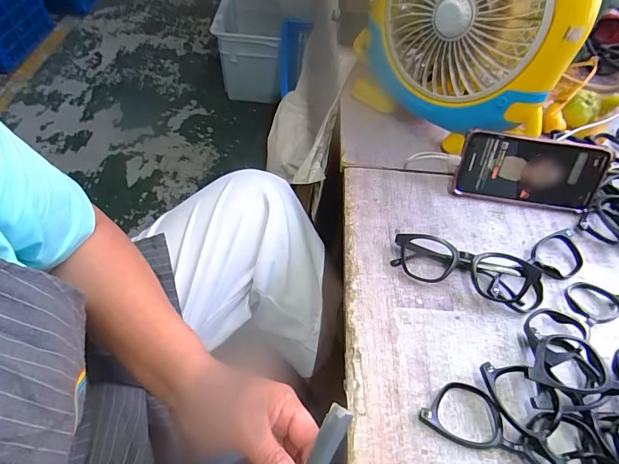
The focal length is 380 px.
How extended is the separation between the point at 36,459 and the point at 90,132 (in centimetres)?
161.5

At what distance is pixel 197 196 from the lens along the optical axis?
0.46 m

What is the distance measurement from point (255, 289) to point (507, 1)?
1.363ft

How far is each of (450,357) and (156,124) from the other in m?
1.56

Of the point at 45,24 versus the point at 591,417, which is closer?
the point at 591,417

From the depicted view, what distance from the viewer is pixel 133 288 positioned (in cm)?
32.0

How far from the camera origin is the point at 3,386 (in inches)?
7.21

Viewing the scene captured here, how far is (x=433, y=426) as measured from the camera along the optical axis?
31.7 centimetres

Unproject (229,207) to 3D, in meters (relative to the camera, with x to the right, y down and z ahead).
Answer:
(-0.094, -0.029, 0.449)

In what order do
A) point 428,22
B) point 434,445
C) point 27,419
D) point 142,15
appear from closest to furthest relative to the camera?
point 27,419 → point 434,445 → point 428,22 → point 142,15

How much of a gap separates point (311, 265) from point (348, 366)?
201 mm

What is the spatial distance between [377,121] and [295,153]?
0.44 metres

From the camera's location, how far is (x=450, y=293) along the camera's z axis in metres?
0.39

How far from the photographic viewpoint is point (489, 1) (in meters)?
0.39

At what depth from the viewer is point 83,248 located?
0.32 m

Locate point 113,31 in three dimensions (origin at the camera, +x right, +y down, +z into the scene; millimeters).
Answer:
(-994, -1017, 1915)

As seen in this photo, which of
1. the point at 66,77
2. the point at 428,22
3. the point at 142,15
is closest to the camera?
the point at 428,22

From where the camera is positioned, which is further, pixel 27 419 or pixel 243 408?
pixel 243 408

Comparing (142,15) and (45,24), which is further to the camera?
(142,15)

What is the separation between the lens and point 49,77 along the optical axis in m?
1.70

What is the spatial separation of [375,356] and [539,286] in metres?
0.19

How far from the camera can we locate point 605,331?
15.36 inches

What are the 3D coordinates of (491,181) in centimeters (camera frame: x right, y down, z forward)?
(21.9, -6.1, 46.4)
